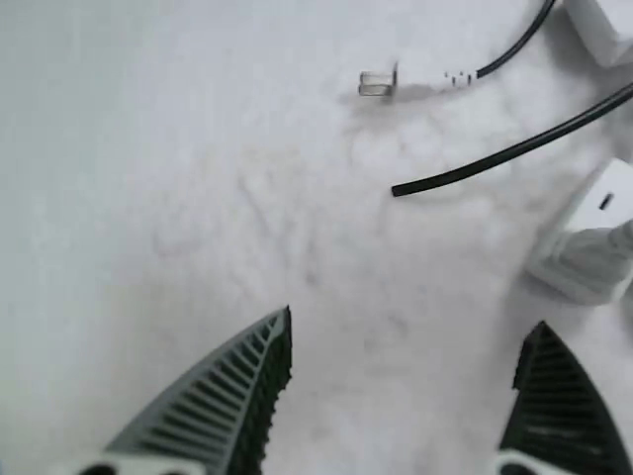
viewer distance to the spot at pixel (258,115):
212 millimetres
lens-to-spot at pixel (303,379) distance:
178 millimetres
closest to lens, the spot at pixel (549,176) or the spot at pixel (352,26):
The spot at pixel (549,176)
sensor-to-spot at pixel (55,206) distance:
230 millimetres
